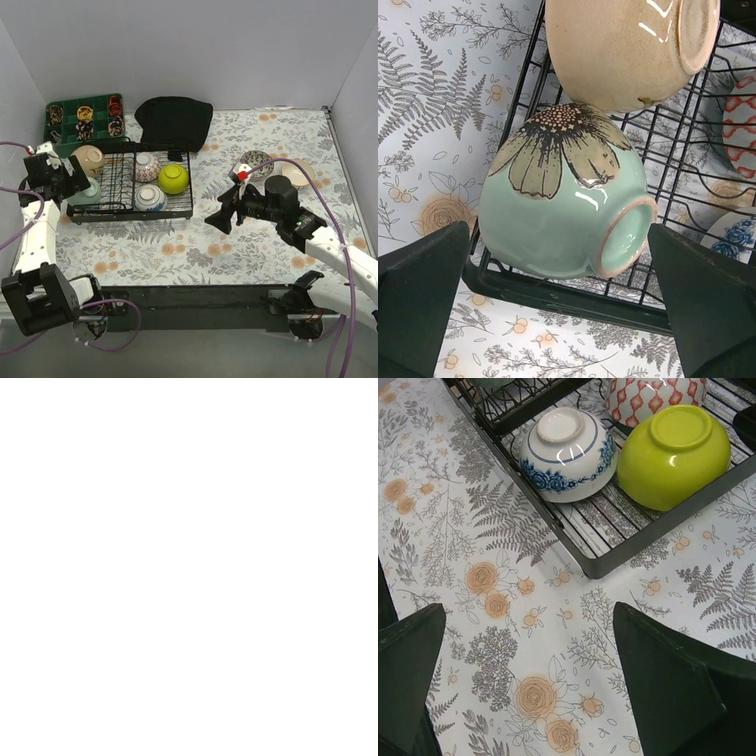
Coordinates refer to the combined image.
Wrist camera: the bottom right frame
Query: How wide is the blue bowl seen at (565,453) where the fingers would close on it? Tell me briefly.
Result: Around 9.4 cm, I'd say.
Query: distance camera the lime bowl seen at (676,453)
Answer in a sentence.
Result: I'd estimate 27.7 cm.
Query: Report the point-to-point distance between the lime bowl seen at (676,453) and the blue bowl seen at (565,453). Tell me briefly.
Result: Around 10.3 cm.
